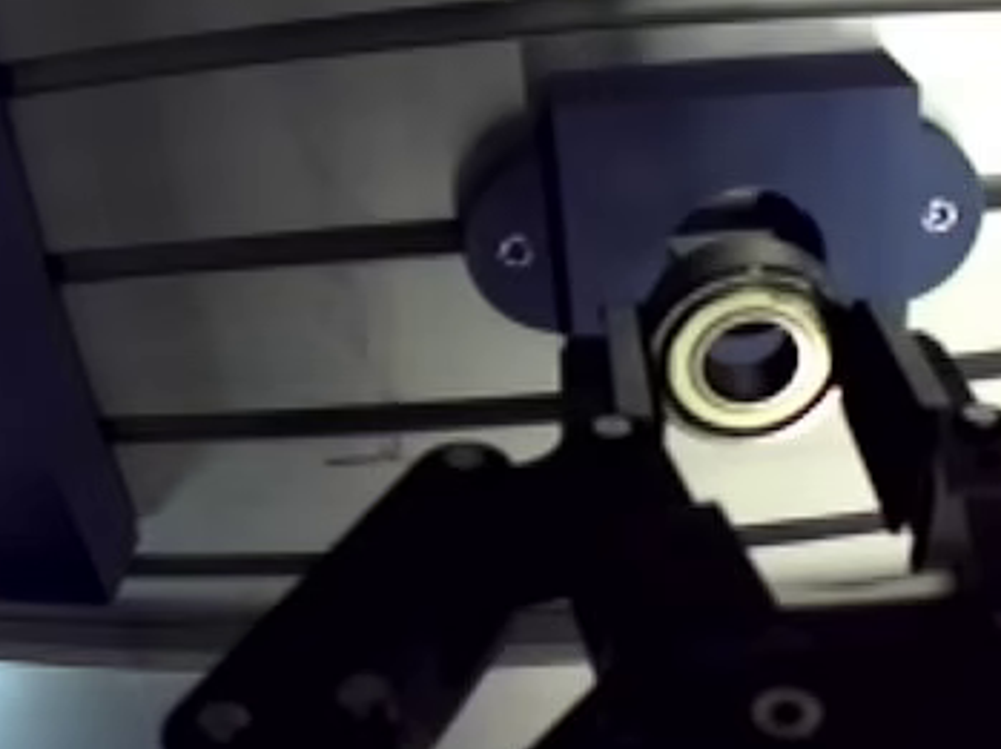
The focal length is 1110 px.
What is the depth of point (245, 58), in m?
0.237
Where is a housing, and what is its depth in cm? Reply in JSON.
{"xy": [638, 162], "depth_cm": 21.9}
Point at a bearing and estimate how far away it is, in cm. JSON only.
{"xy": [747, 354], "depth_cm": 17.9}
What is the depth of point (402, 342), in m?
0.266
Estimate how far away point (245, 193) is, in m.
0.247
